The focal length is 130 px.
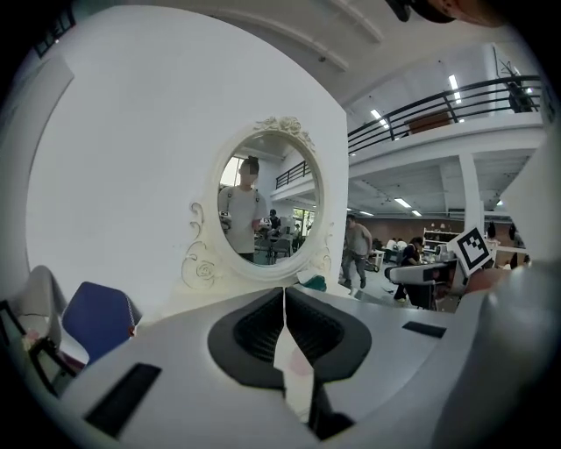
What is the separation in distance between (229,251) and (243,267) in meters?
0.082

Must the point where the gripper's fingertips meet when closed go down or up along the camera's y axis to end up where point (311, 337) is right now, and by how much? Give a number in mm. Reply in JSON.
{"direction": "down", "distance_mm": 20}

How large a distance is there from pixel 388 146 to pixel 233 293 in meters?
3.070

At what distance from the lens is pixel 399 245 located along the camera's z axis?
160.87 inches

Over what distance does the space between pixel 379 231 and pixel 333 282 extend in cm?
530.4

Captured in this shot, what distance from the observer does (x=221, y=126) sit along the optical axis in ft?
1.330

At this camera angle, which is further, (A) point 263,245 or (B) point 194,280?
(A) point 263,245

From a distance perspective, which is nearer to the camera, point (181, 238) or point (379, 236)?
point (181, 238)

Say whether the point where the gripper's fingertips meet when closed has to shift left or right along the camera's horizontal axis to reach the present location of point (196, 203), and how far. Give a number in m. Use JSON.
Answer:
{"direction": "left", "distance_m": 0.281}

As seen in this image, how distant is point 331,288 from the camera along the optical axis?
594 millimetres

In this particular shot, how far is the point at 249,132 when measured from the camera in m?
0.439

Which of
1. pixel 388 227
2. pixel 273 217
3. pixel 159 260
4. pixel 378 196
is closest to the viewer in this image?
pixel 159 260

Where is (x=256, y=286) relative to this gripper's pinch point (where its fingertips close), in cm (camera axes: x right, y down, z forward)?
(-10.5, 19.7, 38.6)

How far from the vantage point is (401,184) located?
2747 mm

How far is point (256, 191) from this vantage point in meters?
0.519

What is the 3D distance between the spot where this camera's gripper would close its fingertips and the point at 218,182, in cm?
41.9

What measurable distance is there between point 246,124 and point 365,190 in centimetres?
389.6

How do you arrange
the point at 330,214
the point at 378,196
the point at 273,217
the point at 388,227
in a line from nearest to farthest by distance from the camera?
the point at 273,217 → the point at 330,214 → the point at 378,196 → the point at 388,227

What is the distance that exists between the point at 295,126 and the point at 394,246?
5931mm

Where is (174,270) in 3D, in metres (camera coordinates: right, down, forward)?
(-0.362, 0.160, 0.368)

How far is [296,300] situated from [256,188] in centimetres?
49.0

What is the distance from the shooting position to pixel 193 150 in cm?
37.5

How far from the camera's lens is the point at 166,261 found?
0.359m

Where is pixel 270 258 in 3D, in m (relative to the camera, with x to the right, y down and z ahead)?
(-0.043, 0.145, 0.545)

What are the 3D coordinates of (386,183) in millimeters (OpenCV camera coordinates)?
(2836, -1086, 2936)

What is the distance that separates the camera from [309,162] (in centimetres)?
59.2

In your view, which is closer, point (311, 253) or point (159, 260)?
point (159, 260)
